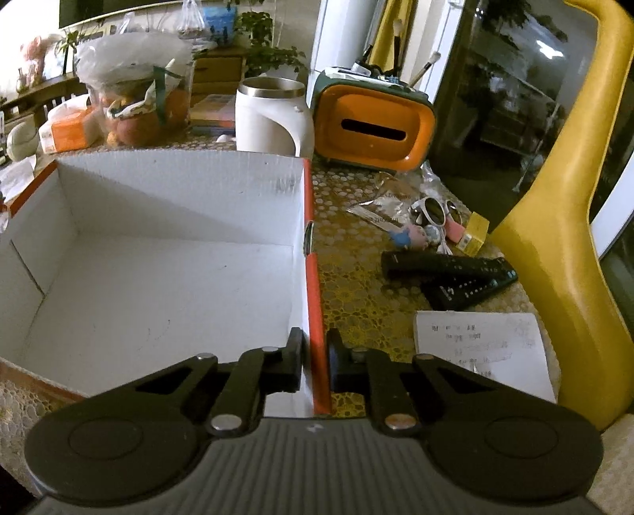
> Where in the image can you see any counter?
(357, 277)
> Distance of the box @ (178, 285) from the lens?
Around 9.4 inches
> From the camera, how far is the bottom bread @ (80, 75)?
Can't see any bottom bread
